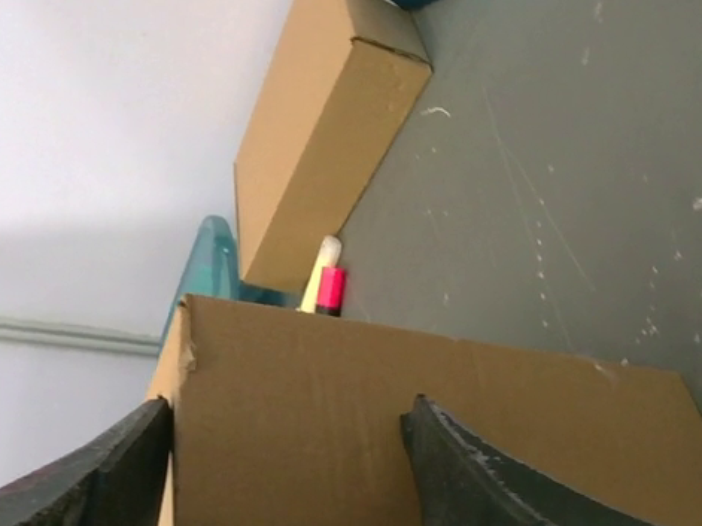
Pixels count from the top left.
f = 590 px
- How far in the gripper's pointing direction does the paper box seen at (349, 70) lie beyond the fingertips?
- 31.4 centimeters ahead.
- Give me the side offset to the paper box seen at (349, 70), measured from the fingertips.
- 3.1 centimeters to the right to line up with the paper box seen at (349, 70).
